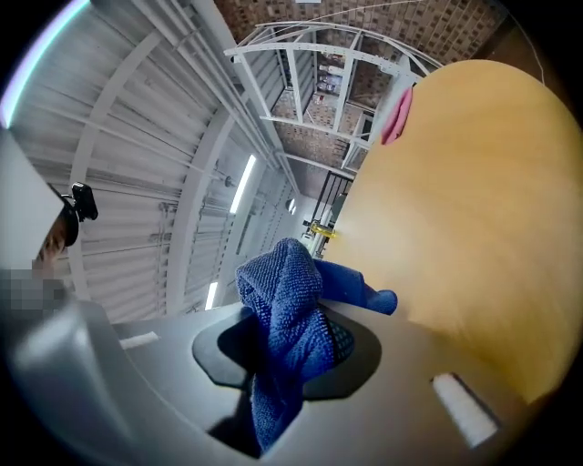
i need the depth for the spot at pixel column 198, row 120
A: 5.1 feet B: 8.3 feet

A

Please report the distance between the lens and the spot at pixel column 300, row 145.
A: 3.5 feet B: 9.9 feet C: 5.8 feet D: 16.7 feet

B

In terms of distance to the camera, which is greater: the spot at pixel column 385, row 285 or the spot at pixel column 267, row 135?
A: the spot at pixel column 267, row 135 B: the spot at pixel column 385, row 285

A

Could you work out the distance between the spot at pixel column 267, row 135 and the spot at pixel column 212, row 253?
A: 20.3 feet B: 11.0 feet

B

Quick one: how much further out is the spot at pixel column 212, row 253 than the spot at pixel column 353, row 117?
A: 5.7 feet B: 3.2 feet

A

